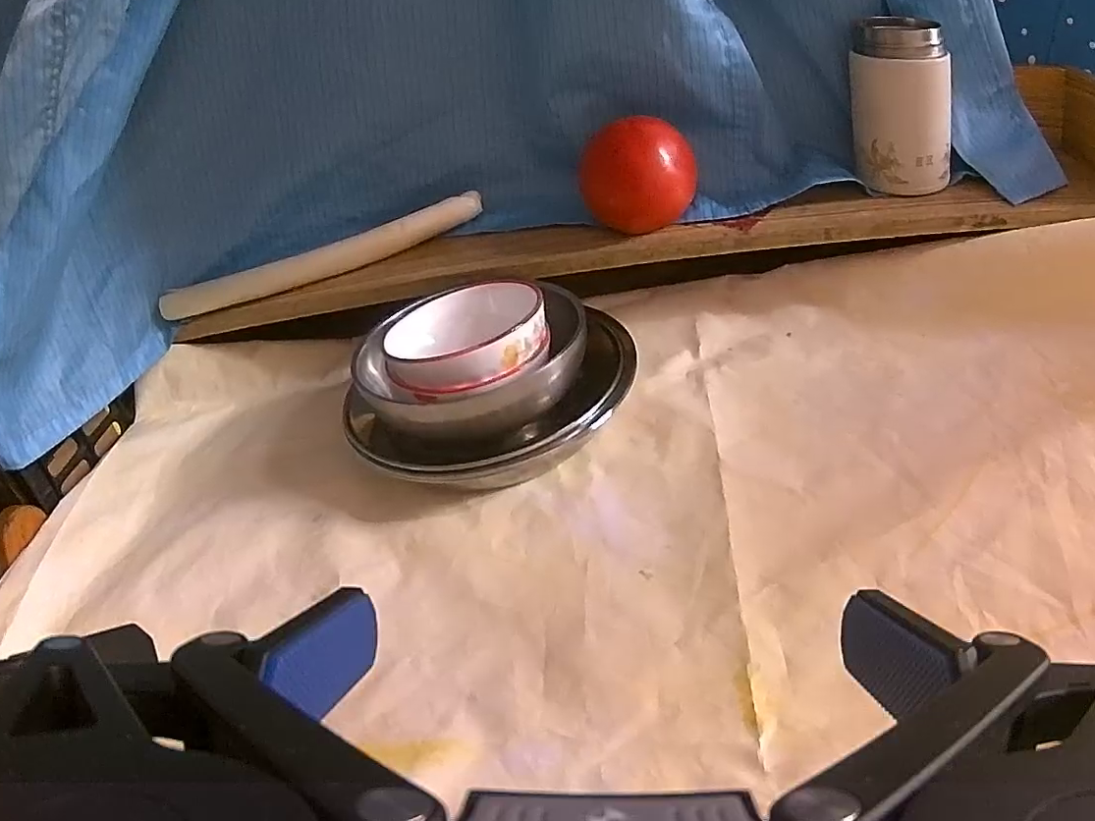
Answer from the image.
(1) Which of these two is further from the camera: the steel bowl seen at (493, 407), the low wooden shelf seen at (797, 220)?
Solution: I think the low wooden shelf.
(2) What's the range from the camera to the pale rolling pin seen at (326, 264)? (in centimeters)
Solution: Estimated at 43.3 centimeters.
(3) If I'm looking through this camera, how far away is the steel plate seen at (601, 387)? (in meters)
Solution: That's 0.353 meters.
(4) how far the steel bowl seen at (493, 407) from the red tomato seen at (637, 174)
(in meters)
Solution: The distance is about 0.156 meters.
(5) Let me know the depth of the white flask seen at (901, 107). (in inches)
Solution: Maybe 14.9 inches.
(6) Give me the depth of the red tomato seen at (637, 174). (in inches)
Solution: I'd estimate 15.3 inches.
